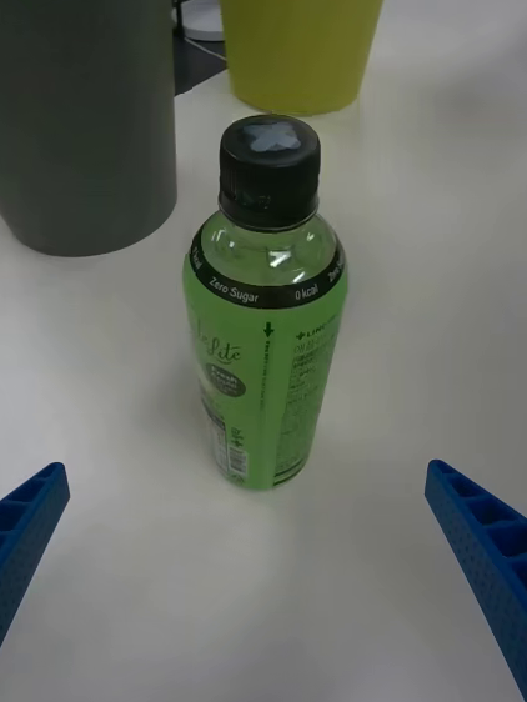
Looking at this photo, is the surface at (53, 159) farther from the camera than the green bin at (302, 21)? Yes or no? no
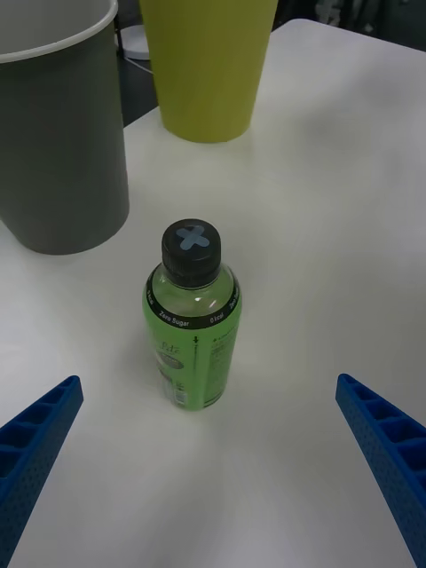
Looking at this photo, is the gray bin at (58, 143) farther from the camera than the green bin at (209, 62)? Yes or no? no
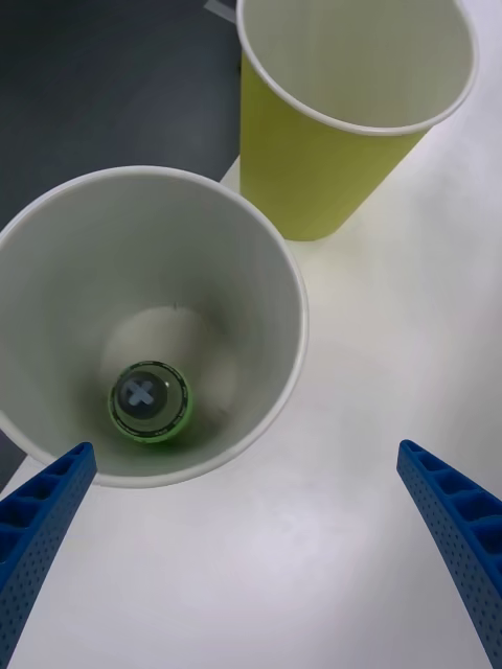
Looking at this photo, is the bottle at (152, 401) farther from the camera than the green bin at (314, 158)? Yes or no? no
